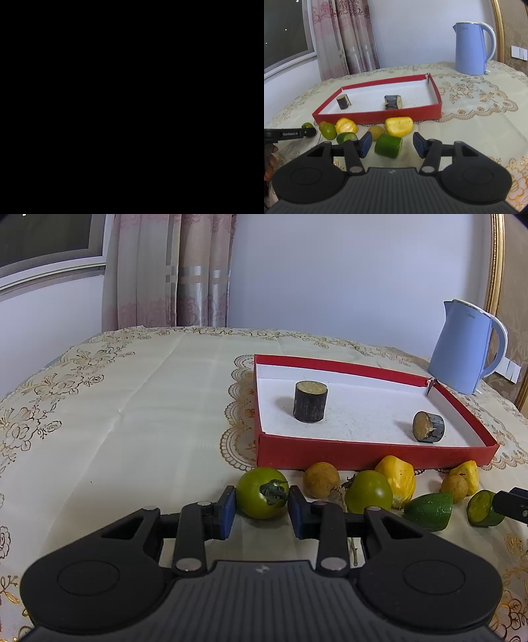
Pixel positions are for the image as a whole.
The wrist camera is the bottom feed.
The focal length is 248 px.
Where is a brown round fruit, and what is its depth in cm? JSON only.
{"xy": [321, 480], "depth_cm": 17.1}
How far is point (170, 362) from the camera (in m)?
0.366
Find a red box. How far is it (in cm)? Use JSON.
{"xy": [363, 451], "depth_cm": 18.6}
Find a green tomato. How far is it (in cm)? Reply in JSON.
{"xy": [258, 494], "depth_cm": 13.7}
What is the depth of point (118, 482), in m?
0.166
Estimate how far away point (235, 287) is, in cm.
114.2
